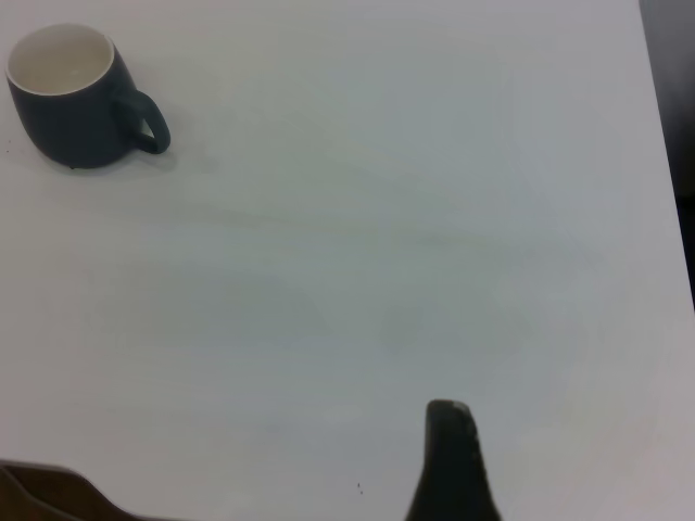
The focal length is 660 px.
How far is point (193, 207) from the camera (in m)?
0.55
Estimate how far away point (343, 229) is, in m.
0.55
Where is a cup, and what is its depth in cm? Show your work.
Pixel: (83, 111)
Edges: (25, 128), (129, 76)
Size in pixels = √((129 - 25)² + (128 - 76)²) = 116 px
Real size ≈ 9.3 cm
Distance from the camera = focal length × real size / size in pixels = 660 × 9.3 / 116 = 52.9 cm
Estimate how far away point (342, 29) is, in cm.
65.9
